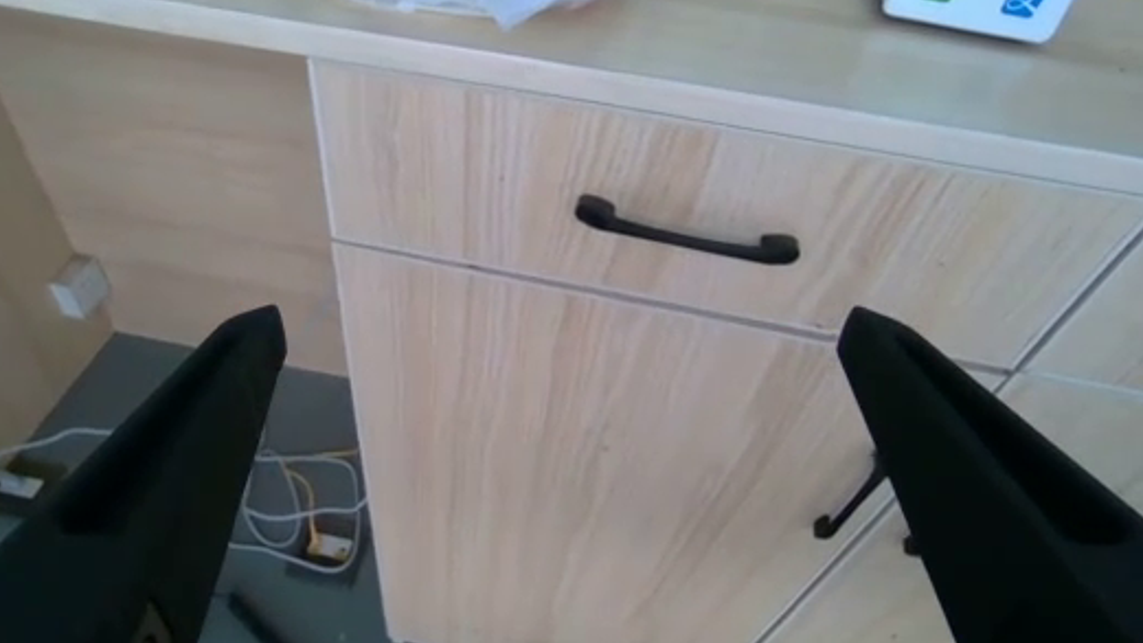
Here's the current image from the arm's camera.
Input: Starting from the centre of the picture, which direction leads away from the black handle, right or left?
Output: Left.
Input: Suppose two grippers wait at opposite side edges of the image. Which one, left or right, has the shorter reach to the black handle?
Output: Right.
